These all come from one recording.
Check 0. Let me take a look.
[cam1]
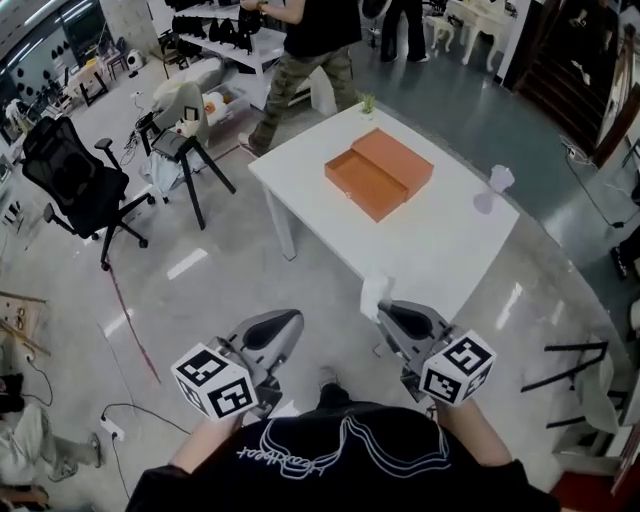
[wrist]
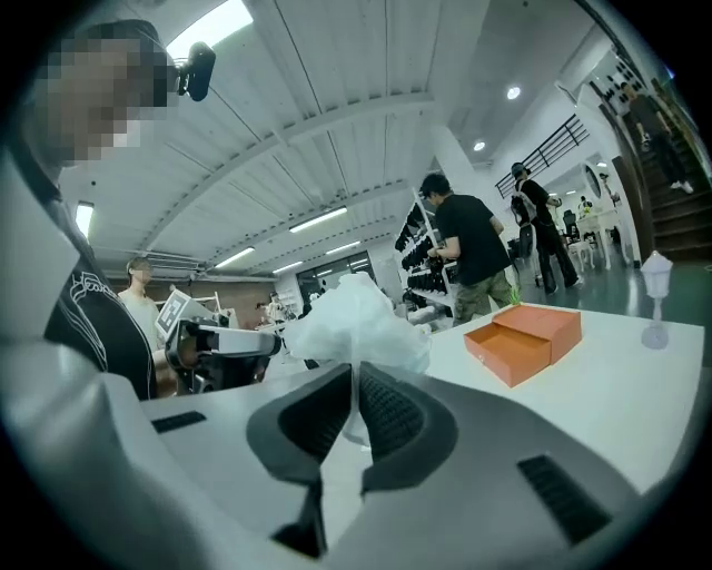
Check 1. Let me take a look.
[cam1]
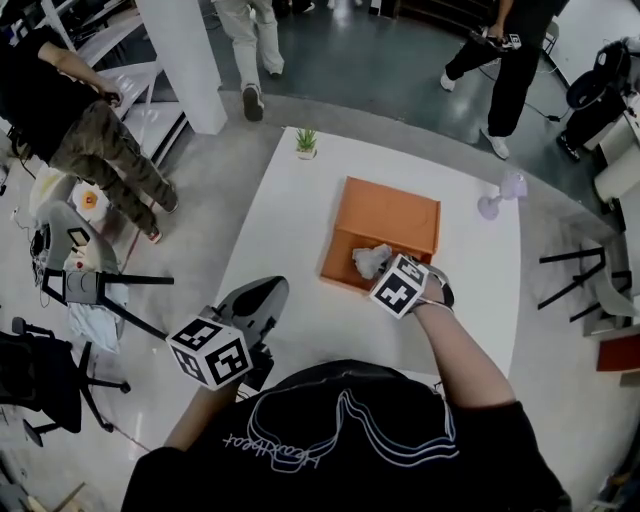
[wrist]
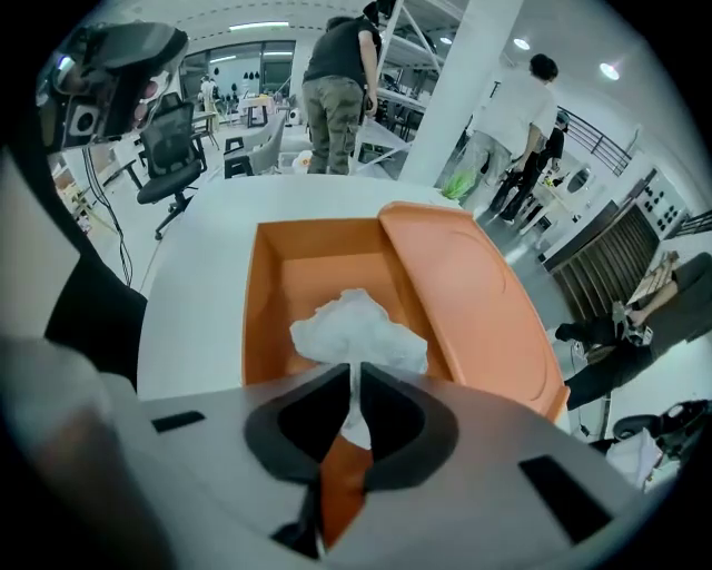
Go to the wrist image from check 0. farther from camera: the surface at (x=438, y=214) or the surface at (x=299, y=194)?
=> the surface at (x=299, y=194)
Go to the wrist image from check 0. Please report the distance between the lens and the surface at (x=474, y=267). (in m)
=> 1.04 m
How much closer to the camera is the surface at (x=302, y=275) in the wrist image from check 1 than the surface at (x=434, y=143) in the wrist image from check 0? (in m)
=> 1.45 m
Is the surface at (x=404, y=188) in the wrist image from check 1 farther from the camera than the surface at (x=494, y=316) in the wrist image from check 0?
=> no
